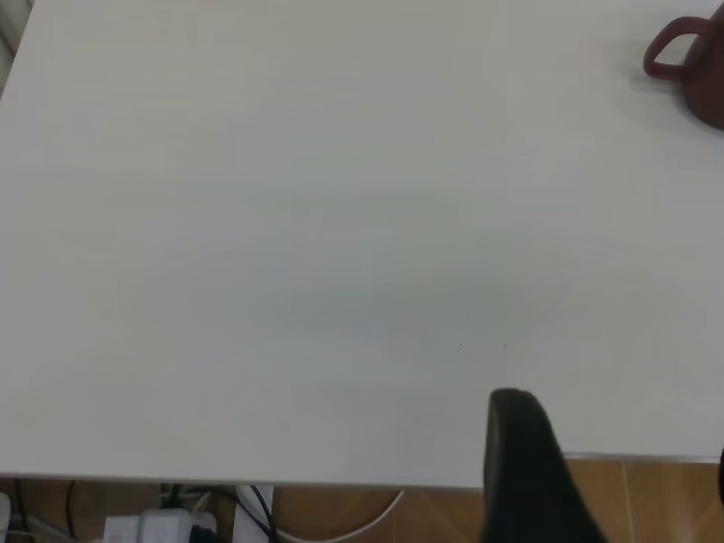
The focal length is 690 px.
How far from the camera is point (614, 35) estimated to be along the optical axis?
603 mm

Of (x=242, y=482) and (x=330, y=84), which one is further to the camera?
(x=330, y=84)

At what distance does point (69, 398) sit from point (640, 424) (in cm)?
37.8

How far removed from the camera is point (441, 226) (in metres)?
0.521

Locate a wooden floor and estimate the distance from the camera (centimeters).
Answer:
[339,515], 138.2 centimeters

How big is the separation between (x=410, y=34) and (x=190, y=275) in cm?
28.4

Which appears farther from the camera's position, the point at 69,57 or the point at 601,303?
the point at 69,57

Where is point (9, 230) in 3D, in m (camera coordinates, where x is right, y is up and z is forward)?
(-0.267, 0.037, 0.518)

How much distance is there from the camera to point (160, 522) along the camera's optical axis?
126.7cm

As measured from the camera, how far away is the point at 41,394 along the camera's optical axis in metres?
0.466

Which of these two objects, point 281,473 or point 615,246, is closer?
point 281,473

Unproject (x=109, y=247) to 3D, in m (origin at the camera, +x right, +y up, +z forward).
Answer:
(-0.191, 0.024, 0.512)

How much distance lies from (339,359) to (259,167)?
0.170 meters

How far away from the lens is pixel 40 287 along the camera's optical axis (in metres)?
0.498

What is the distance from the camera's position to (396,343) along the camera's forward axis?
0.482m

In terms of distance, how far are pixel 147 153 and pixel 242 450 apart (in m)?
0.249

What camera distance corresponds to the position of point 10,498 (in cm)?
139.3

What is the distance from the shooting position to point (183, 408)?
0.462 m
